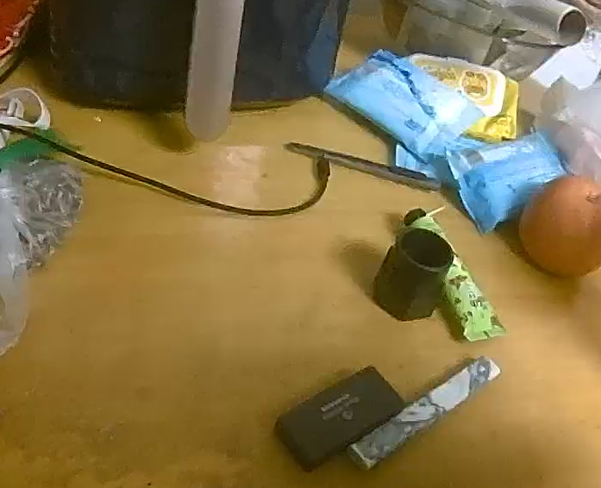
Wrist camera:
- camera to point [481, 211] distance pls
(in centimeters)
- 49.5 centimeters.
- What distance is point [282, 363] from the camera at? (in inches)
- 14.5 inches.
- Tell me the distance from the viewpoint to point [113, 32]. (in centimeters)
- 46.7 centimeters.
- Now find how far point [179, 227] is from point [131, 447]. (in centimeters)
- 16.9 centimeters.
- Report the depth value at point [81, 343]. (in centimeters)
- 35.1 centimeters.
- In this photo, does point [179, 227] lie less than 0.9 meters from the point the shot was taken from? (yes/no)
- Yes.
